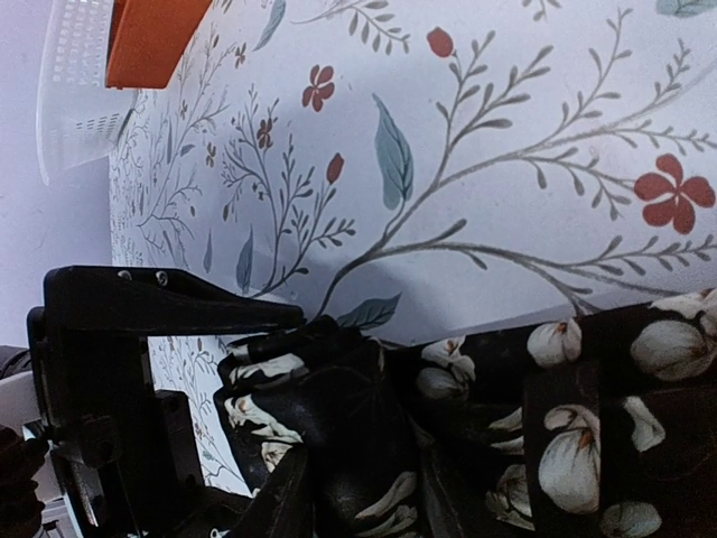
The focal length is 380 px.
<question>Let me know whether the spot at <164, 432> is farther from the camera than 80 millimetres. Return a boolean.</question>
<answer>True</answer>
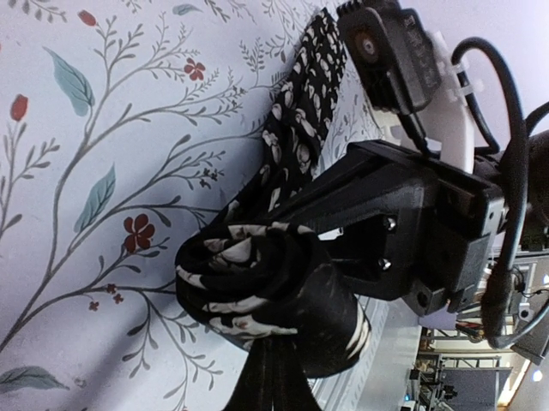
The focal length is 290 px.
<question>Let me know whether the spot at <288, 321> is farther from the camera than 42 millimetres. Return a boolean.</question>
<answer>True</answer>
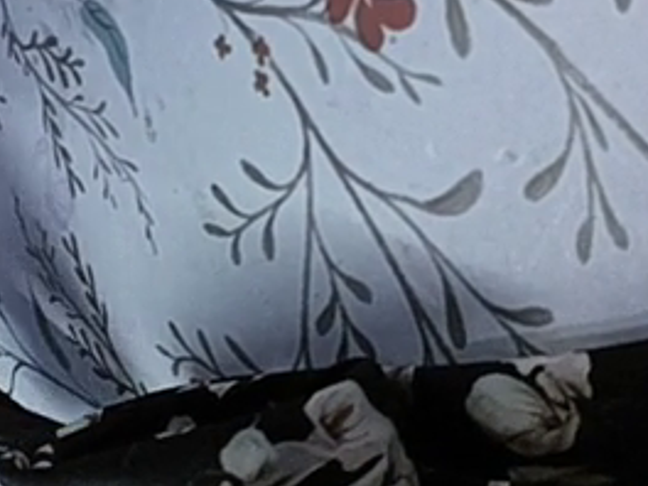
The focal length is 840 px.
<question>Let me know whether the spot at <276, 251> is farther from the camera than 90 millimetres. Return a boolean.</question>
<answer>True</answer>
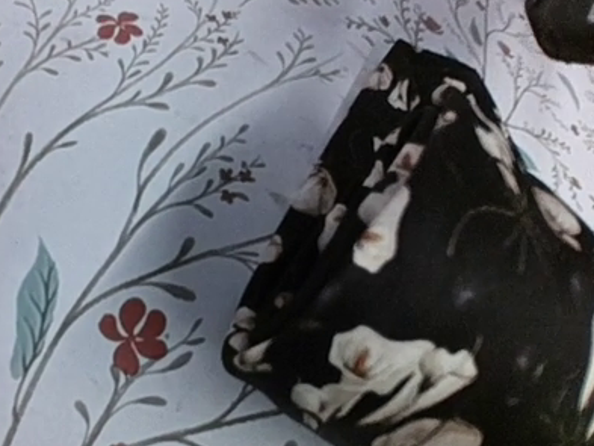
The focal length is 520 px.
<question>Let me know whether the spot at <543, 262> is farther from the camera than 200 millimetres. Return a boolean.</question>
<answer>False</answer>
